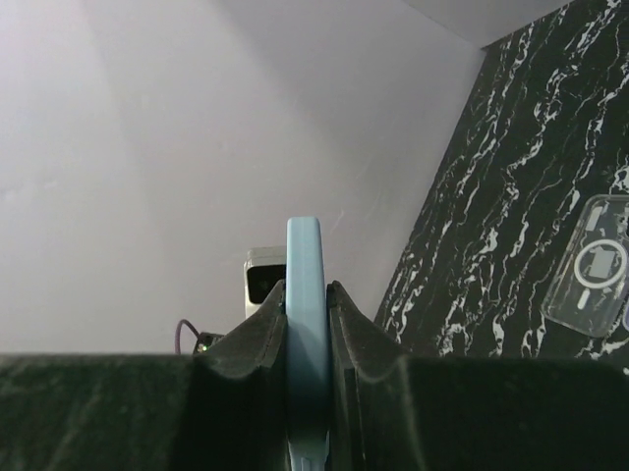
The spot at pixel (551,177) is 0 cm above the work surface.
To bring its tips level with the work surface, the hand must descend 35 cm.
